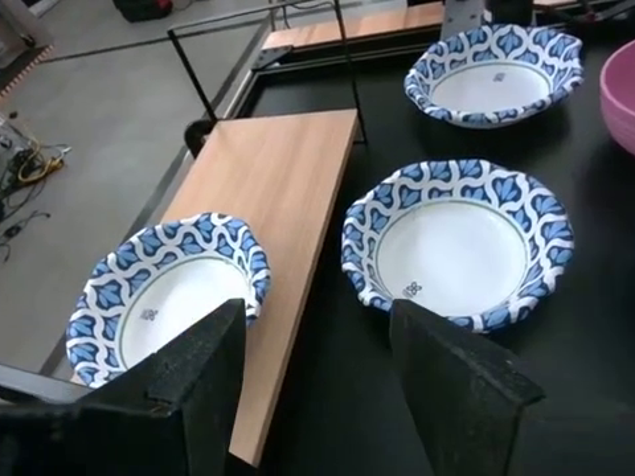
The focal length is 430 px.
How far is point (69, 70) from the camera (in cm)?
361.2
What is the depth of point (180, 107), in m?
2.59
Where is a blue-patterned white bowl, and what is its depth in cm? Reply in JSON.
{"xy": [457, 233], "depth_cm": 39.9}
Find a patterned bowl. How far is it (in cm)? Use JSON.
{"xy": [492, 74], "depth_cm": 52.6}
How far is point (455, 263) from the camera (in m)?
0.38
